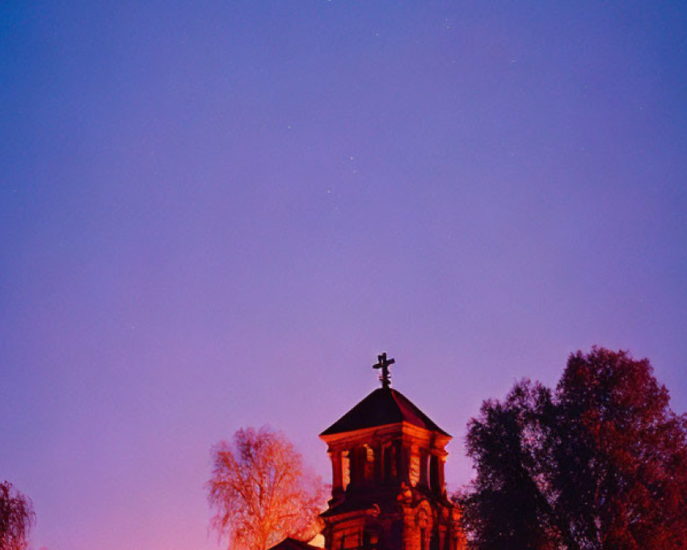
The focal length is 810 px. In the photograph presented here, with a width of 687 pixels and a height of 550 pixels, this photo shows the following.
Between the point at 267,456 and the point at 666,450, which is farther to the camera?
the point at 267,456

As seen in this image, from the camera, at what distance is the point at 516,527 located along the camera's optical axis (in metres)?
35.7

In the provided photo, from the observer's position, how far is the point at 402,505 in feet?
105

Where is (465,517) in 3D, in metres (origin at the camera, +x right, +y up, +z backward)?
(5.72, -11.41, -38.05)

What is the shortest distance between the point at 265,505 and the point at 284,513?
1123 millimetres

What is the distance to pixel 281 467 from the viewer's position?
4401 cm

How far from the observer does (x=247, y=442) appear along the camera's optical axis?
44503 millimetres

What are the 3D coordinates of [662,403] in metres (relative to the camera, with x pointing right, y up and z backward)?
(14.05, -5.66, -35.76)

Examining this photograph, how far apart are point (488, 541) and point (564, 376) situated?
8224 mm

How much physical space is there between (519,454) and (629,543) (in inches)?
247

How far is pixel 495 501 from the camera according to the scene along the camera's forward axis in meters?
36.5

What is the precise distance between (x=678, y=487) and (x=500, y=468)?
762 centimetres

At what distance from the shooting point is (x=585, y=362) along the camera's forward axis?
3696cm

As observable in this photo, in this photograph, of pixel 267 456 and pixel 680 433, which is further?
pixel 267 456

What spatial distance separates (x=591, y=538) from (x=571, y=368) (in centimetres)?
744

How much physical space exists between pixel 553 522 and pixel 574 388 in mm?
5993

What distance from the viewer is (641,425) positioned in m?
35.1

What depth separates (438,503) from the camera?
118 feet

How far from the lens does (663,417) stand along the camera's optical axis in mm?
35624

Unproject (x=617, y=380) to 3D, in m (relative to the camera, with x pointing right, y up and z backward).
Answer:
(12.11, -4.68, -35.94)
